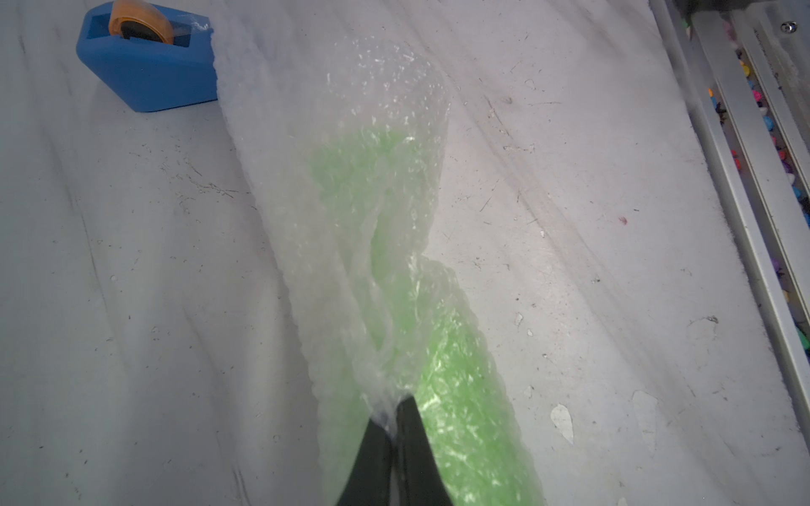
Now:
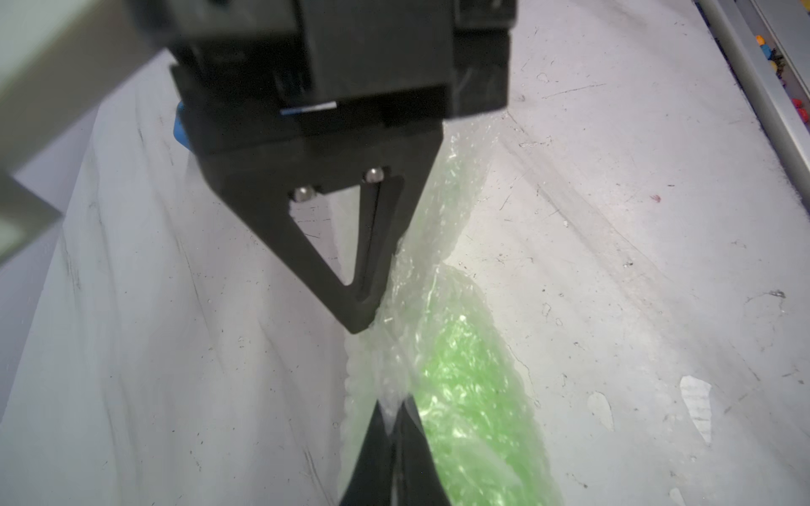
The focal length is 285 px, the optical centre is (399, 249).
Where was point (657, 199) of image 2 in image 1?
[624, 221]
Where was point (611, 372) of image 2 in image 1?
[574, 385]
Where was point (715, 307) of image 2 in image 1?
[665, 327]
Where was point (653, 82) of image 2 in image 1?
[627, 110]
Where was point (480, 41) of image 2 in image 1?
moved
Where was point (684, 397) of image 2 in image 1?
[635, 411]
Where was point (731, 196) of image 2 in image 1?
[682, 227]
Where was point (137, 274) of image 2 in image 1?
[0, 232]
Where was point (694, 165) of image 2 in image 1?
[656, 194]
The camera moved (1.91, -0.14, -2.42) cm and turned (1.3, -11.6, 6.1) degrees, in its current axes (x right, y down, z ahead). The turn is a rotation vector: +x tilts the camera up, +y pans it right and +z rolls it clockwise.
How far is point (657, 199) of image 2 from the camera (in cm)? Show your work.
In image 1: (624, 221)
Lens distortion: small
With the camera's turn undone = (624, 221) rotated by (-1.3, 11.6, -6.1) degrees = (731, 190)
Disparity in x = 731 − 657 = 74 px
Pixels from centre = 731 − 399 = 332 px
Depth = (focal length × move right − pixels from centre × move ahead) / disparity = (285 × 1.91 − 332 × (-2.42)) / 74 = (544.35 − (-803.44)) / 74 = 1347.79 / 74 = 18.2 cm
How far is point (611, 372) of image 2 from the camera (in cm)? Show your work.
In image 1: (574, 385)
Lens distortion: small
With the camera's turn undone = (574, 385) rotated by (-1.3, 11.6, -6.1) degrees = (687, 391)
Disparity in x = 687 − 611 = 76 px
Pixels from centre = 687 − 399 = 288 px
Depth = (focal length × move right − pixels from centre × move ahead) / disparity = (285 × 1.91 − 288 × (-2.42)) / 76 = (544.35 − (-696.96)) / 76 = 1241.31 / 76 = 16.3 cm
